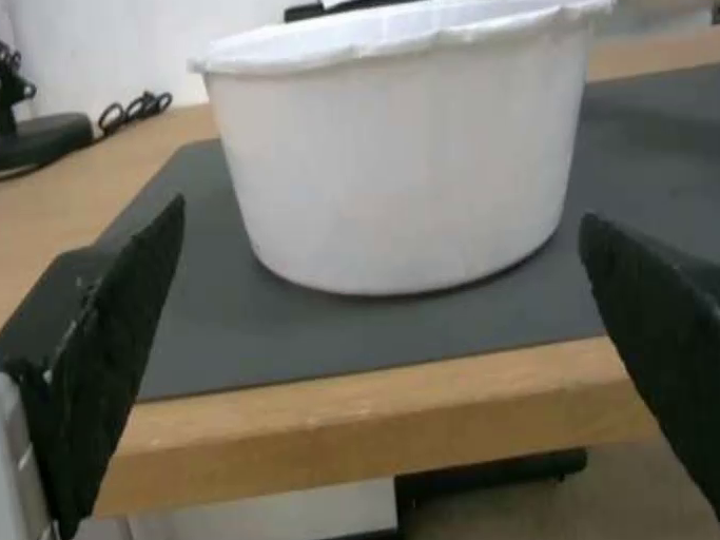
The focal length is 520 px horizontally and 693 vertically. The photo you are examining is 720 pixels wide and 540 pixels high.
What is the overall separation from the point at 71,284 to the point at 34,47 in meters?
0.827

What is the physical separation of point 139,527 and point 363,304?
927 millimetres

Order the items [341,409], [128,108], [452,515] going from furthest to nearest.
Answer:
[452,515] > [128,108] > [341,409]

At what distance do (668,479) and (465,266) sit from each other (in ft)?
3.914

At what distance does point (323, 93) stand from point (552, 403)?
0.421 feet

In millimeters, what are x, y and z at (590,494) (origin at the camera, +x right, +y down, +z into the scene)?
(510, 370, 1173)

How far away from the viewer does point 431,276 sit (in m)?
0.241

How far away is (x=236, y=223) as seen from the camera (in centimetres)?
35.4

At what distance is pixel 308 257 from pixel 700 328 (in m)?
0.181

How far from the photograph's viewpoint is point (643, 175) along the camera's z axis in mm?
341

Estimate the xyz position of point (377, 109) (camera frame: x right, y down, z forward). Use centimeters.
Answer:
(0.7, -4.9, 20.5)

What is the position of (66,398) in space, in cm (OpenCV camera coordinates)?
(-4.5, 1.5, 7.8)

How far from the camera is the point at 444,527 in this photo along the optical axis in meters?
1.143

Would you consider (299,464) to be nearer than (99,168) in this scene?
Yes

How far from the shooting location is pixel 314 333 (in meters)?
0.238

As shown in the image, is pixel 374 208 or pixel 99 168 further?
pixel 99 168

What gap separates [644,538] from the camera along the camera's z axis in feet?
3.558

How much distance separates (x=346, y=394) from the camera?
0.208 m

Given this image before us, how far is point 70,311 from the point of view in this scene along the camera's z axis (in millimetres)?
84

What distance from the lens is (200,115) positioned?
2.328 feet

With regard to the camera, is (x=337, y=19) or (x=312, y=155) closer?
(x=312, y=155)

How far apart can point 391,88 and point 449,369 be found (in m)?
0.088

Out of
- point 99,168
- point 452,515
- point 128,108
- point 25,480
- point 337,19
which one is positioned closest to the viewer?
point 25,480
